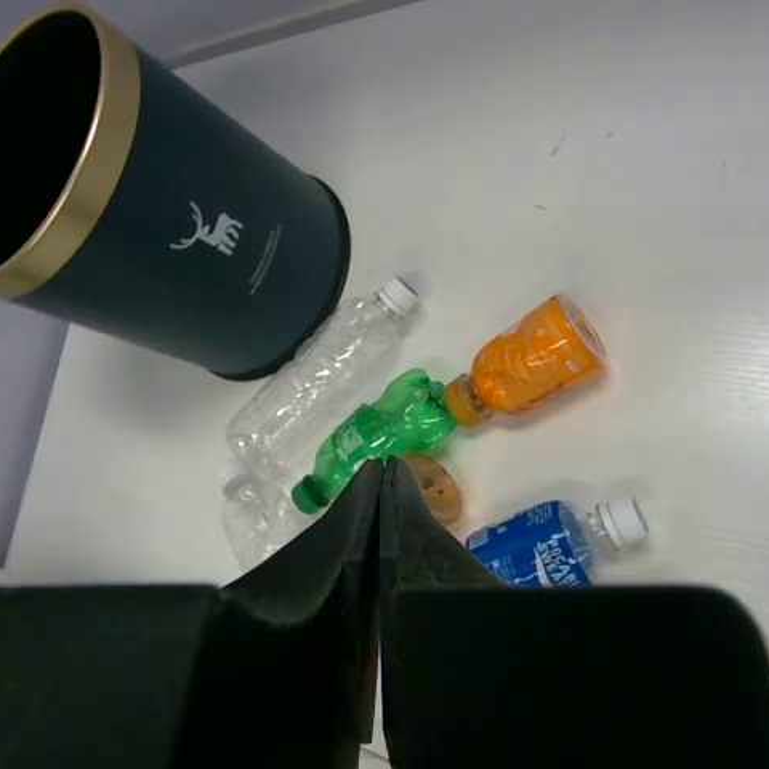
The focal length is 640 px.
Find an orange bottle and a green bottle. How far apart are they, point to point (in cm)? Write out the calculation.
Orange bottle: pixel (550, 353), depth ≈ 42.7 cm
Green bottle: pixel (407, 420), depth ≈ 48.0 cm
Offset in the image plane ≈ 10.7 cm
Depth offset = 48.0 − 42.7 = 5.3 cm
Distance = √(offset in the image plane² + depth offset²) = √(10.7² + 5.3²) = 11.9 cm
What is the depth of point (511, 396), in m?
0.45
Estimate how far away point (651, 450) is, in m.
0.44
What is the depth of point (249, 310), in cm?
54.6
